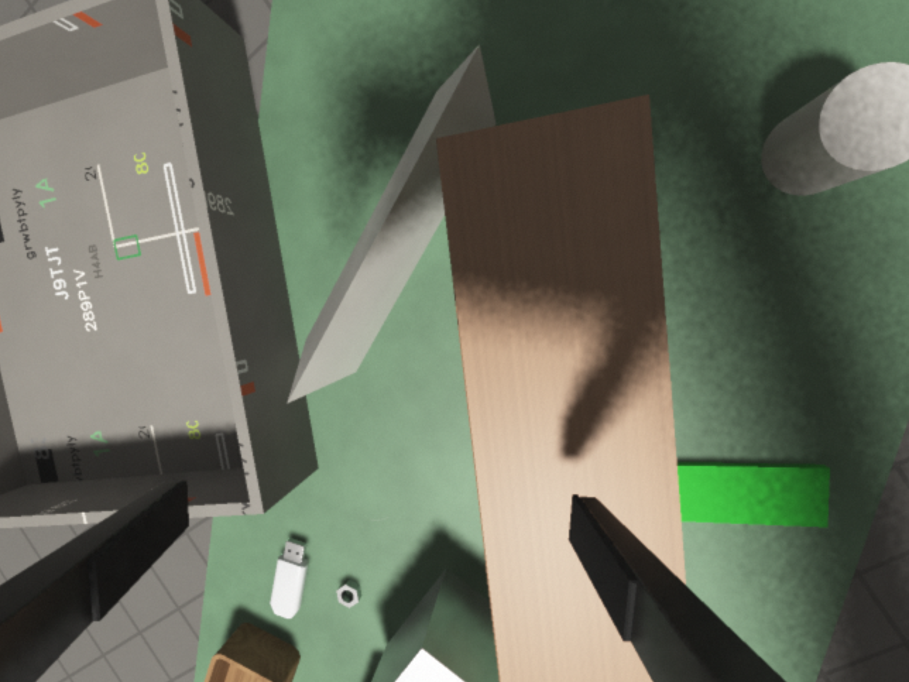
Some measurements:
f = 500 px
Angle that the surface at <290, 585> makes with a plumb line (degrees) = 88 deg
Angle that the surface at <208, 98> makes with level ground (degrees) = 90 deg
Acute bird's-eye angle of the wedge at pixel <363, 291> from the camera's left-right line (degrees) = 59 deg
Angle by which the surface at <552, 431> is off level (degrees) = 0 deg
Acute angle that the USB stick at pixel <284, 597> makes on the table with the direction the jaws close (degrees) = 80 deg
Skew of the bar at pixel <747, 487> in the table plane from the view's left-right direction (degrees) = 3 deg
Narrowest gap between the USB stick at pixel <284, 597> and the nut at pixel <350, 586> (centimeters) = 2.2 centimetres
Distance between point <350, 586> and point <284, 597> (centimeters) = 4.4 centimetres
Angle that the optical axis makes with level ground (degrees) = 80 deg
